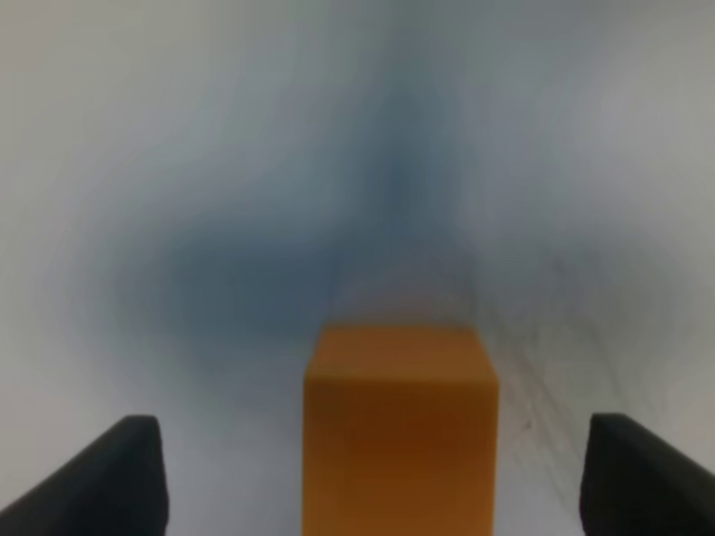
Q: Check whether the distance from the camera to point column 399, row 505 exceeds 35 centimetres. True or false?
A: False.
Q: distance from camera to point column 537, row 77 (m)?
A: Roughly 0.167 metres.
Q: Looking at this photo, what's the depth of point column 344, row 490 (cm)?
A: Roughly 14.2 centimetres.
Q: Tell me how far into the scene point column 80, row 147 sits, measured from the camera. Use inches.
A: Roughly 6.8 inches.
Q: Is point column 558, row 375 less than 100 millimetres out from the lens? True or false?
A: False.
